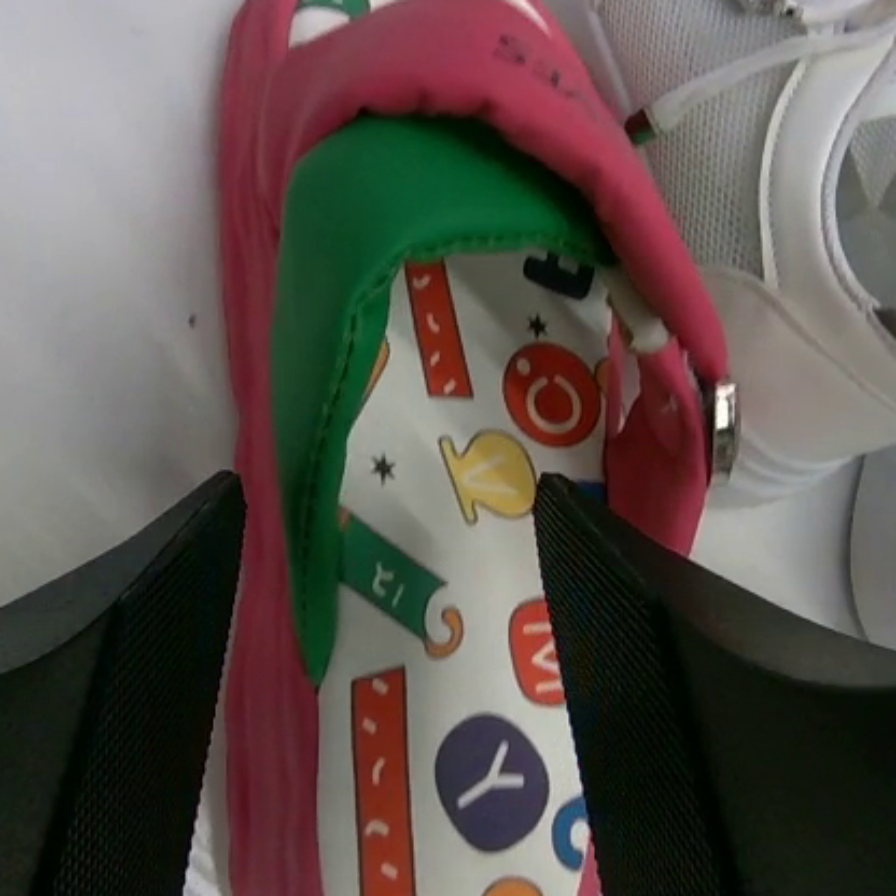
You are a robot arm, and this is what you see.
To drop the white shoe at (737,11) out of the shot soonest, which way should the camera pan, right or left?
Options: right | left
left
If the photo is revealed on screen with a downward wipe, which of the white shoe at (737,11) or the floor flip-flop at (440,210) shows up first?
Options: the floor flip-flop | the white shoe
the white shoe
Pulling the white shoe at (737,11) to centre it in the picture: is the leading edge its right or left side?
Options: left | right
left
